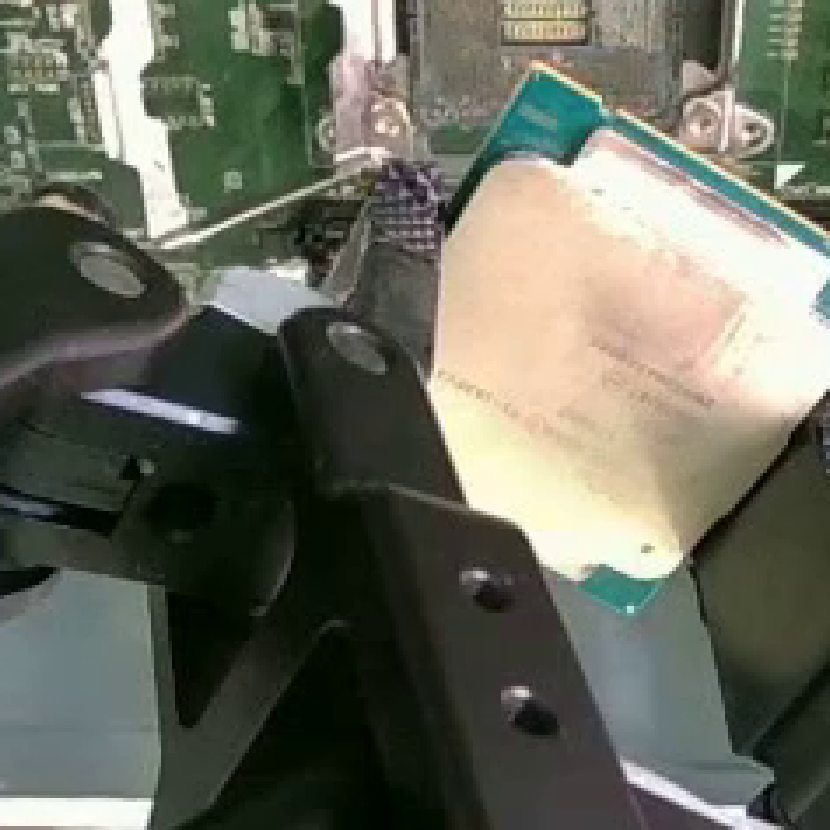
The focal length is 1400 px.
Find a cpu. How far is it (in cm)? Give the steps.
Location: (625, 386)
Endpoints: (443, 242), (780, 456)
Size in pixels = √((780 - 443)² + (456 - 242)²) = 399 px
Actual size ≈ 4.3 cm
Depth = focal length · actual size / size in pixels = 1400 · 4.3 / 399 = 15.1 cm
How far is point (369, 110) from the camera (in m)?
0.30
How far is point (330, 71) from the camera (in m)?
0.30
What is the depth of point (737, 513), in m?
0.15
